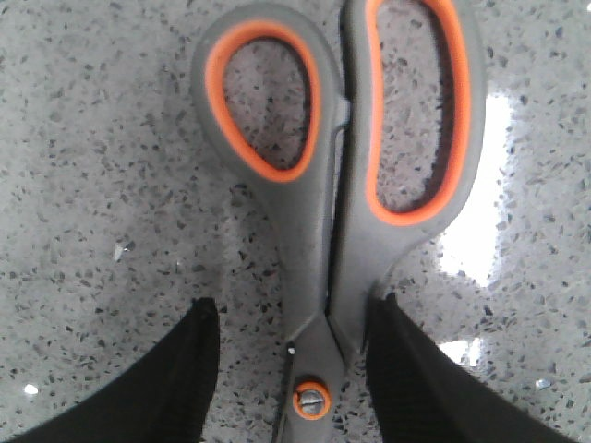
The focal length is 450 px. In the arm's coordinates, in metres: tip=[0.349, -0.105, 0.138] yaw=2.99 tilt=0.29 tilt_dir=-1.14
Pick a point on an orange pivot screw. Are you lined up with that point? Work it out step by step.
Orange pivot screw: pixel (312, 400)
Going straight down, the gripper lands at: (300, 315)
Error right in the picture ≈ 0.005 m
Error up in the picture ≈ -0.025 m
Picture right, in the arm's axes = (cos(yaw), sin(yaw)) = (cos(2.99), sin(2.99)) = (-0.989, 0.151)
Picture up, in the arm's axes = (-sin(yaw), cos(yaw)) = (-0.151, -0.989)
Move = error right · picture right + error up · picture up = 0.005 · (-0.989, 0.151) + (-0.025) · (-0.151, -0.989) = (-0.001, 0.025) m
Target = tip + move = (0.349, -0.105) + (-0.001, 0.025) = (0.348, -0.080) m
Length of the move = √((-0.001)² + 0.025²) = 0.025 m
Lined up (within 0.02 m)? 0.025 ≥ 0.02, so no
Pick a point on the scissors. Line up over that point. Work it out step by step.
Scissors: pixel (307, 221)
Going straight down, the gripper lands at: (300, 315)
Error right in the picture ≈ 0.000 m
Error up in the picture ≈ 0.026 m
Picture right, in the arm's axes = (cos(yaw), sin(yaw)) = (cos(2.99), sin(2.99)) = (-0.989, 0.151)
Picture up, in the arm's axes = (-sin(yaw), cos(yaw)) = (-0.151, -0.989)
Move = error right · picture right + error up · picture up = 0.000 · (-0.989, 0.151) + 0.026 · (-0.151, -0.989) = (-0.004, -0.026) m
Target = tip + move = (0.349, -0.105) + (-0.004, -0.026) = (0.345, -0.131) m
Length of the move = √((-0.004)² + (-0.026)²) = 0.026 m
Lined up to begin with (within 0.02 m)? 0.026 ≥ 0.02, so no
